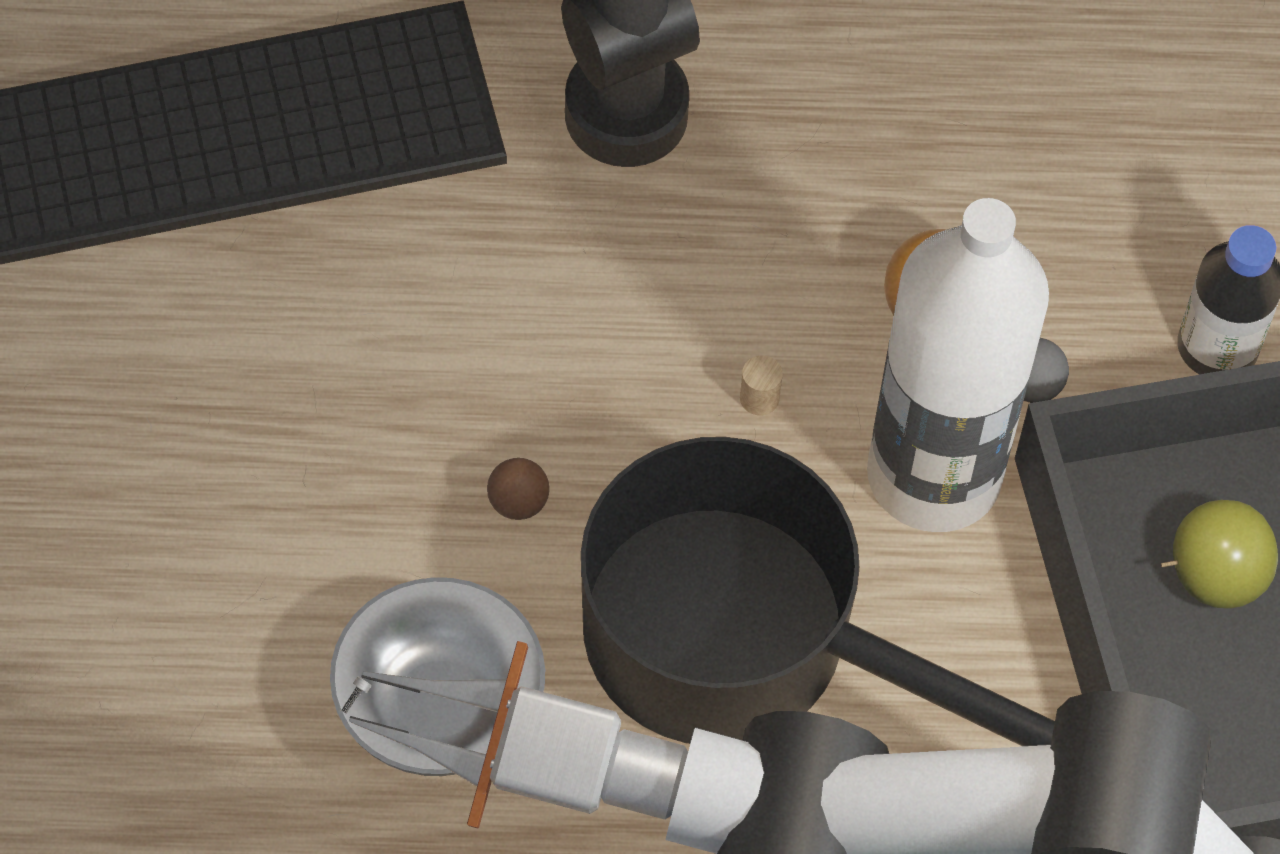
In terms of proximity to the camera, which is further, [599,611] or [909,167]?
[909,167]

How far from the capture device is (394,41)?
96.12 inches

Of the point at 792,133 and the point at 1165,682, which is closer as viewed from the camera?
the point at 1165,682

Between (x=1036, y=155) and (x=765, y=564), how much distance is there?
36.6cm

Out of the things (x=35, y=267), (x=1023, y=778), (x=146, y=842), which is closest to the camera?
(x=1023, y=778)

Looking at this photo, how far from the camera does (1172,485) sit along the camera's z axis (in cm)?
231.2

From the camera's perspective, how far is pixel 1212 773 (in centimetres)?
221.8

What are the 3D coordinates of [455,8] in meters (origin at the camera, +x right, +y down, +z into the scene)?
(-0.127, -0.287, 2.458)

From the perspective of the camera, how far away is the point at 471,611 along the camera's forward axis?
88.00 inches

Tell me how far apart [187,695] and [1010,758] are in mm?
580

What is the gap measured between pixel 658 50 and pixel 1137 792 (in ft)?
2.25

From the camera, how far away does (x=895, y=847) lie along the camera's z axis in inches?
75.61

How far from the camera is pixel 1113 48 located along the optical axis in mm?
2475

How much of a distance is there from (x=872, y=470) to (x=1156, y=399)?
18.6 cm

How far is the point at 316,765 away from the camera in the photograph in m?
2.21

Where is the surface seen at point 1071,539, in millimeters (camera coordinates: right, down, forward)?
(267, 69, 2211)

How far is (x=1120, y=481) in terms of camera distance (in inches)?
91.04
